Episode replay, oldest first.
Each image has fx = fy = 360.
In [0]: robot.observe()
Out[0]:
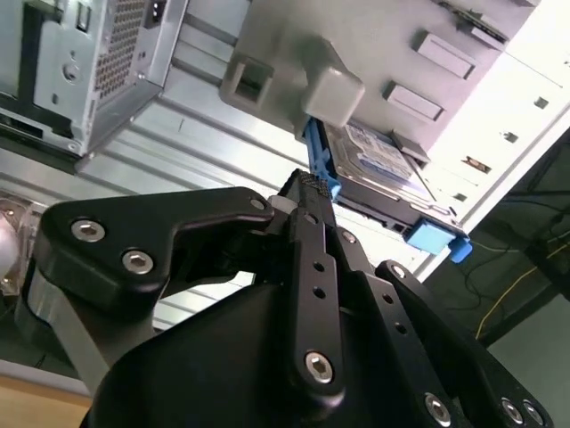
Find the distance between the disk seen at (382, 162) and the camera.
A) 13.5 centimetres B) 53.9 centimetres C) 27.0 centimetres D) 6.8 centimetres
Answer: C
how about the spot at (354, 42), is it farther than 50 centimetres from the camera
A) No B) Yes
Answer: A
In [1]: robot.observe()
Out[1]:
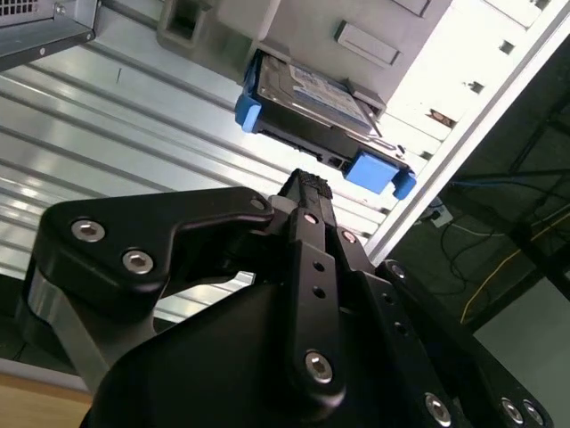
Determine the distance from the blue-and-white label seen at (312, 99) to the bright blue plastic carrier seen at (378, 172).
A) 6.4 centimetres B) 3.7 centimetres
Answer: A
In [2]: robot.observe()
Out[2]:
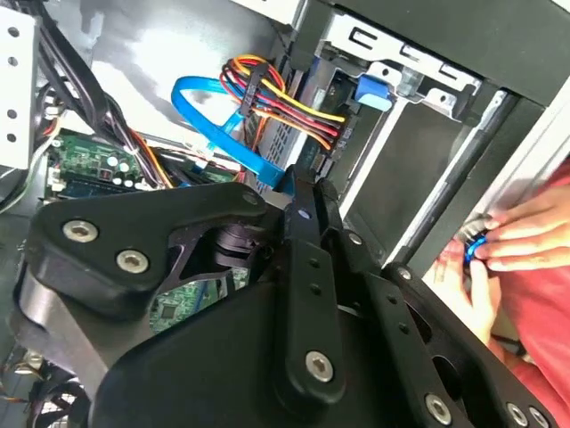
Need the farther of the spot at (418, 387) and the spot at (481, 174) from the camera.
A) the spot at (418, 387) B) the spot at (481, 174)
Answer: B
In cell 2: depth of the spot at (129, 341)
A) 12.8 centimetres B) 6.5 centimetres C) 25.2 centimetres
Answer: B
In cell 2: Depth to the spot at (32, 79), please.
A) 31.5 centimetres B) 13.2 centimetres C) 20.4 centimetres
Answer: B
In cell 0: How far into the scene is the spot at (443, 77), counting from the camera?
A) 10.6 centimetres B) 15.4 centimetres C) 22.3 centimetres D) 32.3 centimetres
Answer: D
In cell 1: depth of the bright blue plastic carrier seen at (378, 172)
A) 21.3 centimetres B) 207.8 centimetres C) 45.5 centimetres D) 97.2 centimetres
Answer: A
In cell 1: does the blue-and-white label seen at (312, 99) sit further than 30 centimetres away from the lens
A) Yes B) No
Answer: B
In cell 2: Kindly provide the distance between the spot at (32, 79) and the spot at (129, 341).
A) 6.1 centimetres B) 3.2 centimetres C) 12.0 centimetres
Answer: C
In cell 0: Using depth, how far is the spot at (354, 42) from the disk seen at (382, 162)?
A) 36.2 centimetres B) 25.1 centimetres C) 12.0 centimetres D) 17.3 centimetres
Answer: C
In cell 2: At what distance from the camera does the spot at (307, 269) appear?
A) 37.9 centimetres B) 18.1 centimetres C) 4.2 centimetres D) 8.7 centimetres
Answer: D
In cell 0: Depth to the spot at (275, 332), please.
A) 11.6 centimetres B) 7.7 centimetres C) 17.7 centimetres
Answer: B
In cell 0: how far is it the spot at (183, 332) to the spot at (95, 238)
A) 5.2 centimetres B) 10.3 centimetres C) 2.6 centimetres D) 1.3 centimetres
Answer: C
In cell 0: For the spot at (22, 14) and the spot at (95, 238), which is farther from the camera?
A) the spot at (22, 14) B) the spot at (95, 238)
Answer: A
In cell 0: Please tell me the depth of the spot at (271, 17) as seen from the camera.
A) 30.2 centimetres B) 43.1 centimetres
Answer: A
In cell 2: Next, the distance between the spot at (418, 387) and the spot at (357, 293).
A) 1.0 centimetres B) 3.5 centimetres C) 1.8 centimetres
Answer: B
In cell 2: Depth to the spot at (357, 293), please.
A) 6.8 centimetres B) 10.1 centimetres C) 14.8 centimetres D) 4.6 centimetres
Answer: B
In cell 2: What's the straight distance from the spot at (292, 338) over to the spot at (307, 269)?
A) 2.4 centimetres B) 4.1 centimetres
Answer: A
